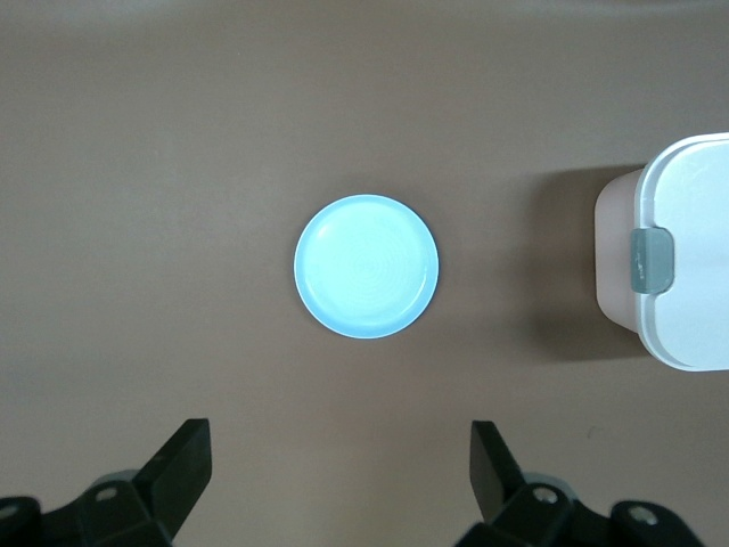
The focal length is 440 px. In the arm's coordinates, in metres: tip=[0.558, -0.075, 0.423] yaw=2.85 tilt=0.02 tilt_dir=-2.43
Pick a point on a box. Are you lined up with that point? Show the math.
Box: pixel (688, 263)
Going straight down, the gripper lands at: (356, 303)
Error right in the picture ~ 0.334 m
Error up in the picture ~ 0.053 m
Picture right, in the arm's axes = (cos(yaw), sin(yaw)) = (cos(2.85), sin(2.85)) = (-0.958, 0.287)
Picture up, in the arm's axes = (-sin(yaw), cos(yaw)) = (-0.287, -0.958)
Move = error right * picture right + error up * picture up = 0.334 * (-0.958, 0.287) + 0.053 * (-0.287, -0.958) = (-0.335, 0.045) m
New position = tip + move = (0.558, -0.075) + (-0.335, 0.045) = (0.223, -0.030) m
Distance to move = sqrt((-0.335)**2 + 0.045**2) = 0.338 m
Lined up (within 0.02 m)? 0.338 >= 0.02, so no
